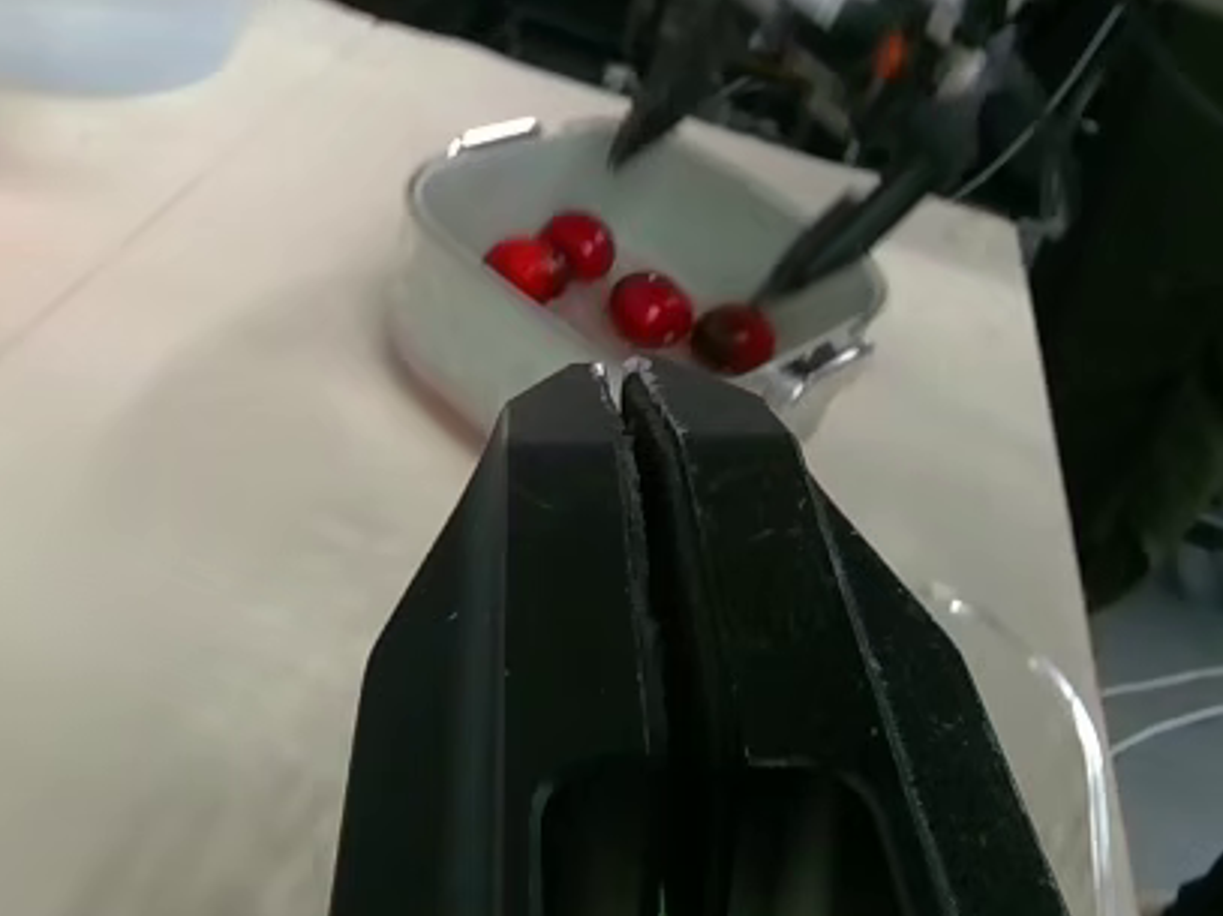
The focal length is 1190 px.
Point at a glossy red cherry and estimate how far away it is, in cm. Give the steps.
Location: (647, 304)
Endpoints: (611, 310), (692, 310)
Size in pixels = 692 - 611 = 81 px
Actual size: about 3.1 cm
Depth = focal length * actual size / size in pixels = 1190 * 3.1 / 81 = 45.5 cm
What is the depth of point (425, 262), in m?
0.393
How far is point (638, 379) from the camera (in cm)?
8.5
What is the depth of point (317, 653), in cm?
33.7
